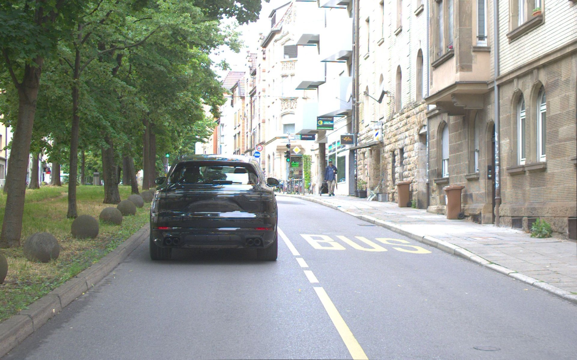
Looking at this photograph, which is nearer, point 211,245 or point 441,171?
point 211,245

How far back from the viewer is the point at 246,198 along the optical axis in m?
14.9

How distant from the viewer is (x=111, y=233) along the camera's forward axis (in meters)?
19.2

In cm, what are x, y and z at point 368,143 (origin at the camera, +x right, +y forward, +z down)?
(398, 5000, -157)

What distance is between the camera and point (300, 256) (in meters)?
17.1

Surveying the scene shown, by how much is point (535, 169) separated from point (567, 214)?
2417 mm

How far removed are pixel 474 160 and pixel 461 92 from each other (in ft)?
9.17

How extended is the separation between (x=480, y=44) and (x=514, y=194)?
3991mm

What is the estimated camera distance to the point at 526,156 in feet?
78.7

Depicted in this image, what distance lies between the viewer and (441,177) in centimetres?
3282

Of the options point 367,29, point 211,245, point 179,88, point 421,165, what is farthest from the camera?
point 367,29

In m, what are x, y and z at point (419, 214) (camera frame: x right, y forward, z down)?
(4.01, 30.99, 1.14)

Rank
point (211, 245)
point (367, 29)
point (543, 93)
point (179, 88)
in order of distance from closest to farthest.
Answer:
1. point (211, 245)
2. point (543, 93)
3. point (179, 88)
4. point (367, 29)

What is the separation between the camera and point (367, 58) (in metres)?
50.5

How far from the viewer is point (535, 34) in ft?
74.8

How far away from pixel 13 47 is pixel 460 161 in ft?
59.4

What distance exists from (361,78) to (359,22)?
2.76 meters

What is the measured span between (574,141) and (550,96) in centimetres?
242

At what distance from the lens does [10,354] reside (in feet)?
26.3

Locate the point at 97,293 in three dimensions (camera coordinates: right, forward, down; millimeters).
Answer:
(-2198, 11952, 1358)

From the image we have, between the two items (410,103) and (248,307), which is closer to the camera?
(248,307)

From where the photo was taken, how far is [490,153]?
1054 inches

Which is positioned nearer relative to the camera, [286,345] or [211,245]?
[286,345]
